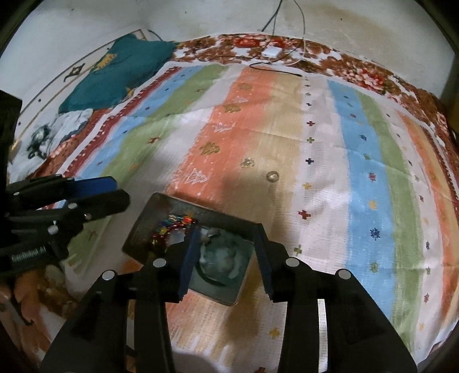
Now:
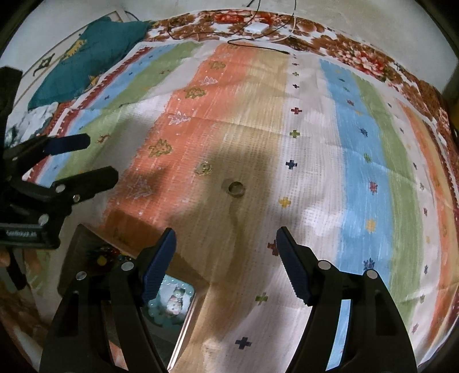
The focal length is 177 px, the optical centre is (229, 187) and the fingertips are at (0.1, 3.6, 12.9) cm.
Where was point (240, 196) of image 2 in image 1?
[276, 181]
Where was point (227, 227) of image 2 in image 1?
[268, 202]
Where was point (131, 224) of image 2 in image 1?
[191, 202]
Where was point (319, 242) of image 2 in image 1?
[333, 213]
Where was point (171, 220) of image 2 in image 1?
[225, 198]
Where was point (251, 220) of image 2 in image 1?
[284, 197]
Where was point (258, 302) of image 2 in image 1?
[296, 252]
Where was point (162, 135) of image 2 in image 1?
[209, 139]
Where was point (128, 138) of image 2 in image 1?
[178, 140]
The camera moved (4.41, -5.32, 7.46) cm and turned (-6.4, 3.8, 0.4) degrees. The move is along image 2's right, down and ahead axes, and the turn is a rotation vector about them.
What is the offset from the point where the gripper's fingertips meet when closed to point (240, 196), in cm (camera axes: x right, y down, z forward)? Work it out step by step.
Same point in image 1: (276, 181)
Lens distortion: small
Corrected for the turn = (276, 181) rotated by (6.4, -3.8, -0.4) degrees = (264, 161)
Shift in y = 161 − 196 = -35 px
Pixels from centre = 161 − 187 = -26 px
Depth = (focal length × move down − pixels from centre × move ahead) / shift = (177 × (-5.32) − (-26) × 7.46) / (-35) = (-941.64 − (-193.96)) / (-35) = -747.68 / (-35) = 21.4 cm
Right of the camera = (x − centre x) × depth / focal length = (240 − 229) × 21.4 / 177 = 1.3 cm
Down from the camera = (y − centre y) × depth / focal length = (196 − 187) × 21.4 / 177 = 1.1 cm
Offset = (right, down, depth) − fingertips = (1.3, 1.1, 21.4) − (0.1, 3.6, 12.9) = (1.2, -2.5, 8.5) cm
Is that point where the fingertips would close? no
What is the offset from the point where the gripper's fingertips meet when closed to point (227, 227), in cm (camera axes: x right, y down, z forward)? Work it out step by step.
Same point in image 1: (268, 202)
Lens distortion: small
Corrected for the turn = (268, 202) rotated by (6.4, -3.8, -0.4) degrees = (256, 182)
Shift in y = 182 − 227 = -45 px
Pixels from centre = 182 − 187 = -5 px
Depth = (focal length × move down − pixels from centre × move ahead) / shift = (177 × (-5.32) − (-5) × 7.46) / (-45) = (-941.64 − (-37.3)) / (-45) = -904.34 / (-45) = 20.1 cm
Right of the camera = (x − centre x) × depth / focal length = (227 − 229) × 20.1 / 177 = -0.2 cm
Down from the camera = (y − centre y) × depth / focal length = (227 − 187) × 20.1 / 177 = 4.5 cm
Offset = (right, down, depth) − fingertips = (-0.2, 4.5, 20.1) − (0.1, 3.6, 12.9) = (-0.3, 0.9, 7.2) cm
Is that point where the fingertips would close? no
